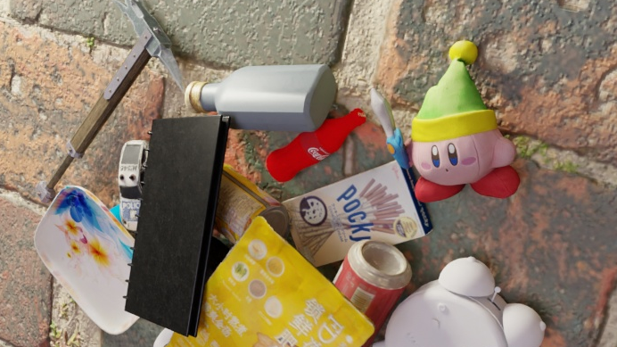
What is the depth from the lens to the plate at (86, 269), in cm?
108.0
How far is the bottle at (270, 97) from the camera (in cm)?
86.5
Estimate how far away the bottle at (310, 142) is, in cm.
85.7
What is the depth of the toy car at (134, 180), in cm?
100.6
